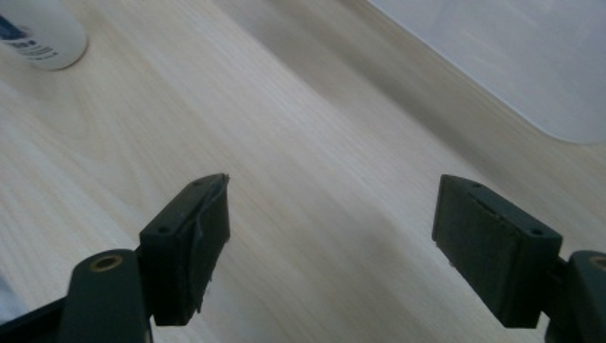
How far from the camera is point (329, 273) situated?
0.436ft

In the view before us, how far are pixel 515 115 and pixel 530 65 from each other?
0.03 m

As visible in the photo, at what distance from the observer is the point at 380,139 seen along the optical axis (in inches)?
5.75

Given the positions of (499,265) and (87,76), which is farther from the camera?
(87,76)

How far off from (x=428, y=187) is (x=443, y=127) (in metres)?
0.03

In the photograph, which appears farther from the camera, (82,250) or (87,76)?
(87,76)

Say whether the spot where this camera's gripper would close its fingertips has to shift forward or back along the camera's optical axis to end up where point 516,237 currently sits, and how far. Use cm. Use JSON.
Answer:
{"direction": "back", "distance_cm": 4.7}

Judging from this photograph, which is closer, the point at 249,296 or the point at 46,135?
the point at 249,296

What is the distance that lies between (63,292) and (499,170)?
201mm

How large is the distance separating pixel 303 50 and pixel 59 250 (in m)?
0.15

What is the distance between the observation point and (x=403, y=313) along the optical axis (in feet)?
0.42

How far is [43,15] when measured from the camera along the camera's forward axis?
0.14 metres

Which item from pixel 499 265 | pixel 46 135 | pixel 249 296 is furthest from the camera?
pixel 46 135

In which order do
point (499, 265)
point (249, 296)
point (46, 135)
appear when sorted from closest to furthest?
1. point (499, 265)
2. point (249, 296)
3. point (46, 135)

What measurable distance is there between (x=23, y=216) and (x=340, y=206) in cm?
14.7

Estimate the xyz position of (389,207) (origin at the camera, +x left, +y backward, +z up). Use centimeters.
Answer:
(-3.9, -13.8, -1.6)

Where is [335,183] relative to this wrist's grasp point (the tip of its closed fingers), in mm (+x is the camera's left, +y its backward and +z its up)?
(-6, -29, 1)

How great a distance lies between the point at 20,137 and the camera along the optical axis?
0.502 feet

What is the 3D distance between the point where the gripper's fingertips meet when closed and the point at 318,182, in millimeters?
30

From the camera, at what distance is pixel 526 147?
14.2 cm

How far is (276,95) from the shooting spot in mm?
153

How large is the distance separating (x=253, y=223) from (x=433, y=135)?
0.09m

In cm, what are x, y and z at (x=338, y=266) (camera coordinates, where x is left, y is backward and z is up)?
(-1.5, -13.3, -4.1)

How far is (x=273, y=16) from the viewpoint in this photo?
164 mm

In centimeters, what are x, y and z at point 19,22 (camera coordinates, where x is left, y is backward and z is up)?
(12.2, -13.3, 6.4)

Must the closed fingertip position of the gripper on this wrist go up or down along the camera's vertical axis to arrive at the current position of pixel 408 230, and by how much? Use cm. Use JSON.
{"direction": "down", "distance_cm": 2.0}

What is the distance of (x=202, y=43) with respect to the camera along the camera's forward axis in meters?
0.16
